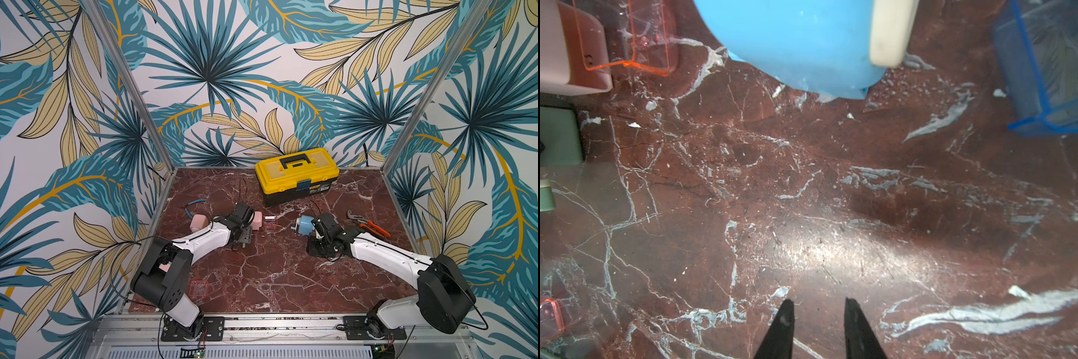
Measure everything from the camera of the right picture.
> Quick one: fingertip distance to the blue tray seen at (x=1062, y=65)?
~15.2cm
